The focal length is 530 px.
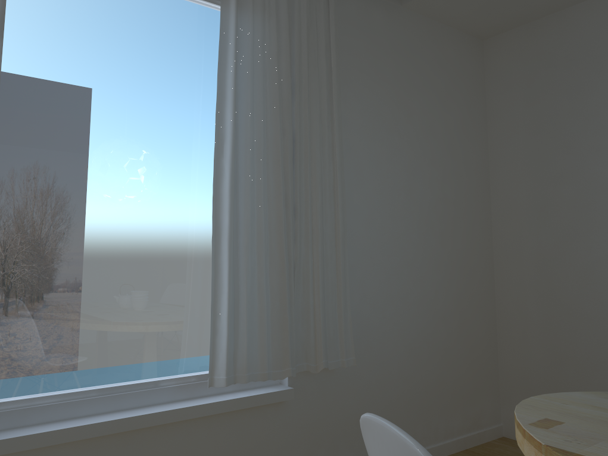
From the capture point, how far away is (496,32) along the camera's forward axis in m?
3.57

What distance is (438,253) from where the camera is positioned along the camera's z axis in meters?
3.26

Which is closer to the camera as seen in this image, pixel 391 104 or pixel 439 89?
pixel 391 104

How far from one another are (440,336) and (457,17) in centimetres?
203

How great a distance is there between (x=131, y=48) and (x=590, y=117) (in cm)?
260

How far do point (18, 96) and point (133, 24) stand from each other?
59 cm

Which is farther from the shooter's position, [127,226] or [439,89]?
[439,89]

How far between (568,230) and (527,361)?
2.86ft

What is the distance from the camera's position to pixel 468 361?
3.37 m

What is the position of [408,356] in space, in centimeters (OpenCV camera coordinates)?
(59, 73, 304)

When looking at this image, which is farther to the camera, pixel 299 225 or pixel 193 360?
pixel 299 225

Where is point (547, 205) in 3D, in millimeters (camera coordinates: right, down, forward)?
(1527, -141, 3300)

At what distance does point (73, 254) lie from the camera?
208cm

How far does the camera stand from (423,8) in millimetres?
3220

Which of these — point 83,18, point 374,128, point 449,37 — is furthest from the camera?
point 449,37

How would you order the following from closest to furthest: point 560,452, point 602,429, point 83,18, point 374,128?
point 560,452
point 602,429
point 83,18
point 374,128

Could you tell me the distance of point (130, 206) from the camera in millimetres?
2225

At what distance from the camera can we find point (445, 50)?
3.43m

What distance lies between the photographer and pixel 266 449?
246 centimetres

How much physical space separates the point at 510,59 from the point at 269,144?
2044 millimetres

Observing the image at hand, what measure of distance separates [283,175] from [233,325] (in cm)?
72

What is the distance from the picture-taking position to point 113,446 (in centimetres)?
206

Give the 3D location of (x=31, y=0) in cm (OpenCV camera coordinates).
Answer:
(-107, -89, 202)
